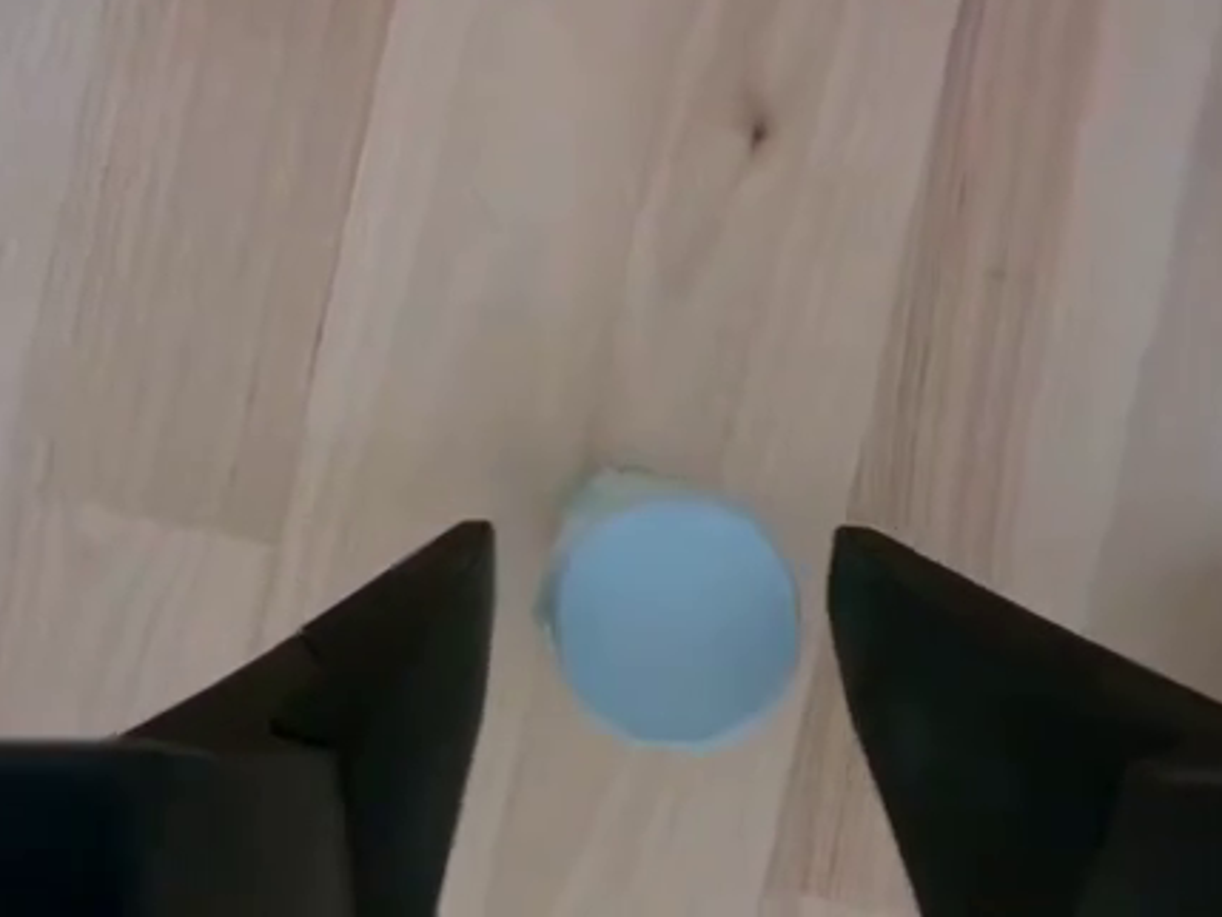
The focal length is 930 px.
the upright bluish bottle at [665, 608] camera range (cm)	9.8
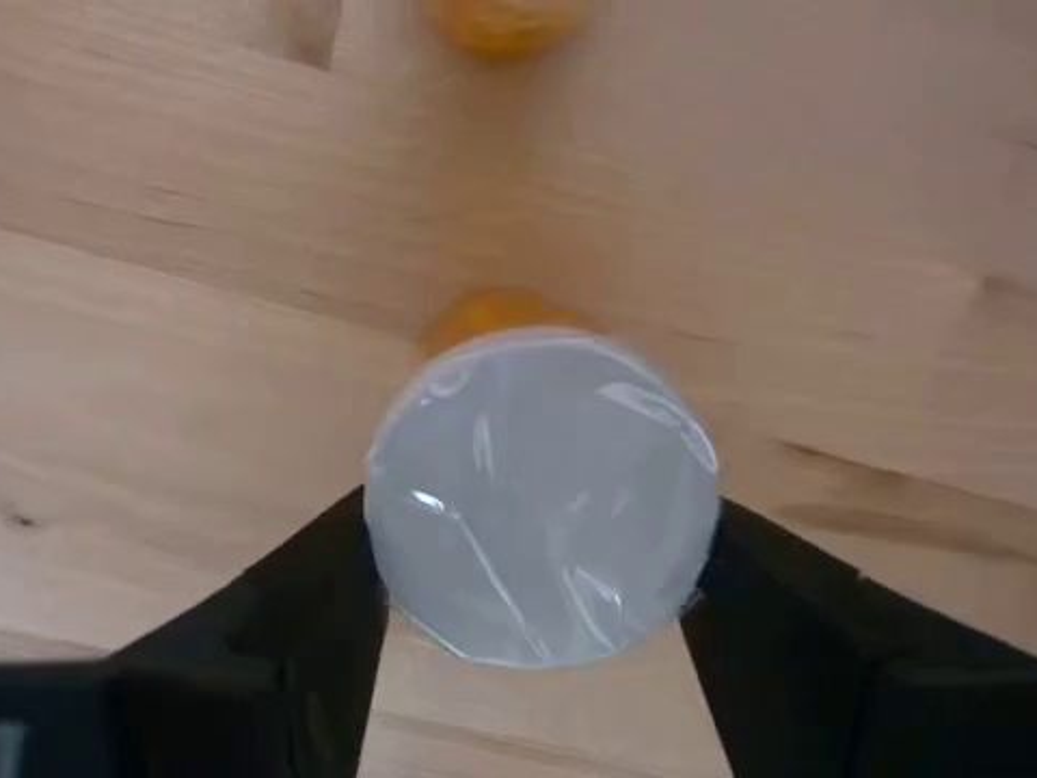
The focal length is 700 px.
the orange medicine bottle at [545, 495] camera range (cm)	8.6
